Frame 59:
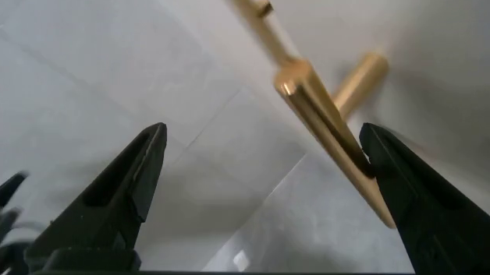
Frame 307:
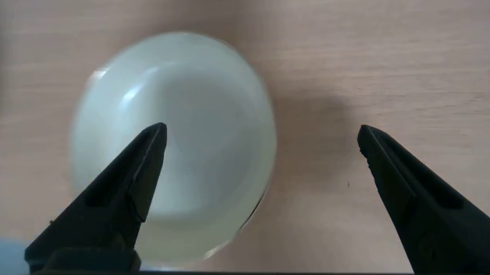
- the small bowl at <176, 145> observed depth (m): 0.177
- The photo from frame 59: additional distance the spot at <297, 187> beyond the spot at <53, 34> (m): 0.437
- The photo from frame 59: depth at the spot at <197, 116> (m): 0.629
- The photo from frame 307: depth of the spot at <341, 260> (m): 0.138
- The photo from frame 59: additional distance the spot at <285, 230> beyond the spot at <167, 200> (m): 0.113
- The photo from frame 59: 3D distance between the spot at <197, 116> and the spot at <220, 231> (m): 0.457
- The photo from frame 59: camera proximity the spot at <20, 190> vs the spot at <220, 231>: spot at <20, 190>
